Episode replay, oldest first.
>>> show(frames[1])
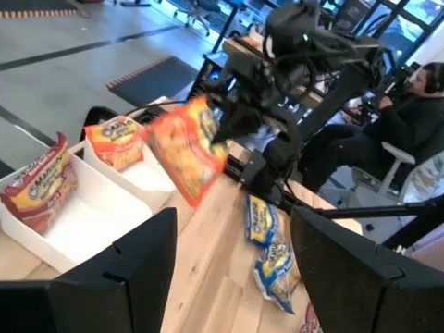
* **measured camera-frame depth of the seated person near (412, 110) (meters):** 2.03
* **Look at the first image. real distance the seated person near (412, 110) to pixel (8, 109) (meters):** 2.49
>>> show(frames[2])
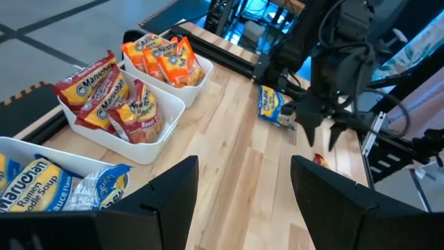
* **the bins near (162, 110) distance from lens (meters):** 0.50
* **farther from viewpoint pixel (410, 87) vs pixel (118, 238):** pixel (410, 87)
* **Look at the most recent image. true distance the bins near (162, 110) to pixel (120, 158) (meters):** 0.13
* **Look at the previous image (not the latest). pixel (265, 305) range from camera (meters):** 0.56
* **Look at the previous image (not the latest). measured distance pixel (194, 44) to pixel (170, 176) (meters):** 4.08
